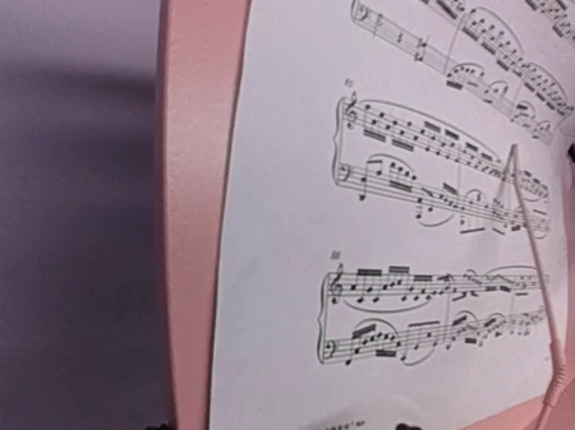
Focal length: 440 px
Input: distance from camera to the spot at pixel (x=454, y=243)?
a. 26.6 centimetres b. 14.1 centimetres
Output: b. 14.1 centimetres
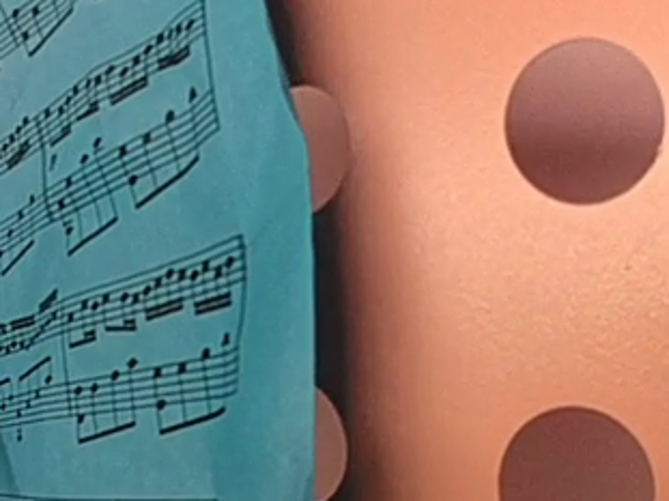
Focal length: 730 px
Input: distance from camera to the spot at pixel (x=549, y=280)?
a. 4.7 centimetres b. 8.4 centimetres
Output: b. 8.4 centimetres
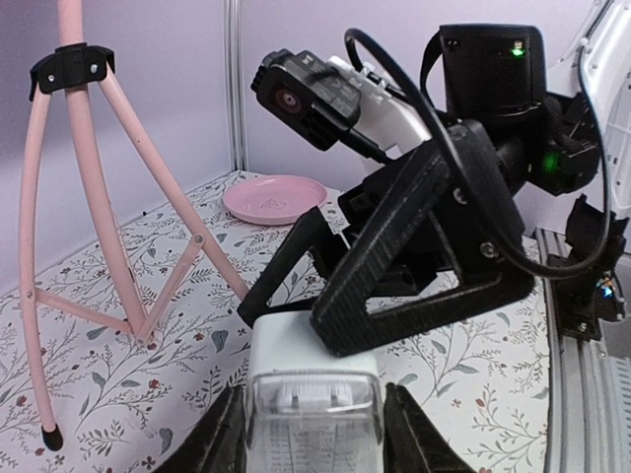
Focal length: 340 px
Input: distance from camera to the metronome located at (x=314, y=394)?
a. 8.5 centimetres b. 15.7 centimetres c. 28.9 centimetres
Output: a. 8.5 centimetres
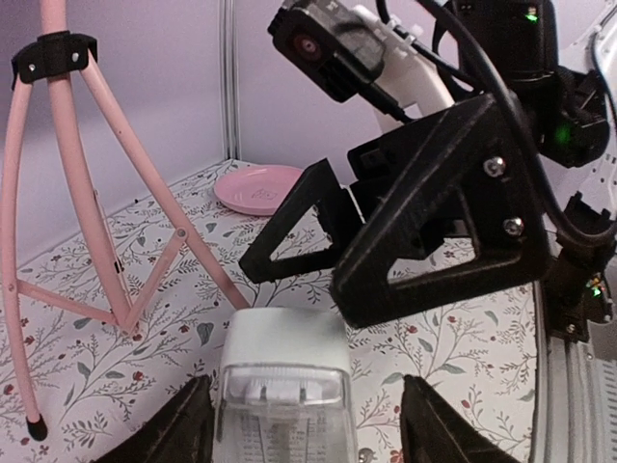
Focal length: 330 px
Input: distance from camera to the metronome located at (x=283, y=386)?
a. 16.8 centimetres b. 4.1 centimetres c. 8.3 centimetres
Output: c. 8.3 centimetres
